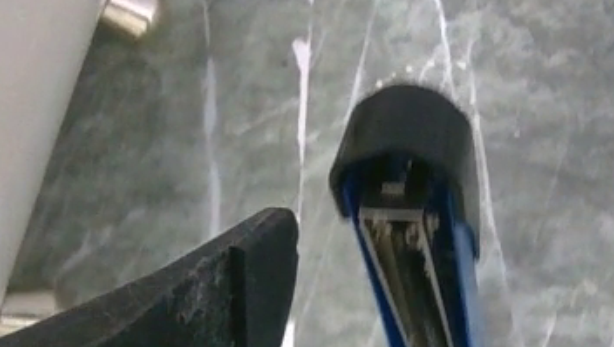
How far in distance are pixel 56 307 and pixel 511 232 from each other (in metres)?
0.175

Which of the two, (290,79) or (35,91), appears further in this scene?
(290,79)

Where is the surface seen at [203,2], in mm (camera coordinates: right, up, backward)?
(-42, 72, -334)

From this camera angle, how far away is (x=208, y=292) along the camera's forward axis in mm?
111

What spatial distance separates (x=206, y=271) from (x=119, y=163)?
228 mm

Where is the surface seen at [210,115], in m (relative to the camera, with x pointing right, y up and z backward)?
(-0.037, 0.024, -0.325)

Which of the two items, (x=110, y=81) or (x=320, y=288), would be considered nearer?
(x=320, y=288)

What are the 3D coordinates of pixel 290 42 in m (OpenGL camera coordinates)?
(-0.006, 0.054, -0.319)

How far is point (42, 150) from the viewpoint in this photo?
267 mm

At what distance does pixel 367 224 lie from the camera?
0.508 ft

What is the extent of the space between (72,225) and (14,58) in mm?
118

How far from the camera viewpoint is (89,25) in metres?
0.271

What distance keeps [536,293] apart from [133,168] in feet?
0.558

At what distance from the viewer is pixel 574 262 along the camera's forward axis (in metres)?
0.269

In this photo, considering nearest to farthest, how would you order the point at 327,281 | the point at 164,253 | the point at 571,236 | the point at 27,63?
the point at 27,63
the point at 571,236
the point at 327,281
the point at 164,253

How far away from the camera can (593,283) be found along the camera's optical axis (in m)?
0.265

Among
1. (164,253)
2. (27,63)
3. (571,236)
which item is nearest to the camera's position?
(27,63)

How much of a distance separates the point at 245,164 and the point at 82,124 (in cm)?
7.4

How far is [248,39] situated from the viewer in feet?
1.065

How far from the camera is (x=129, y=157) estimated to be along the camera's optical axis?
333mm

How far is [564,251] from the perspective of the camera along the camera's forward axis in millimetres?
270
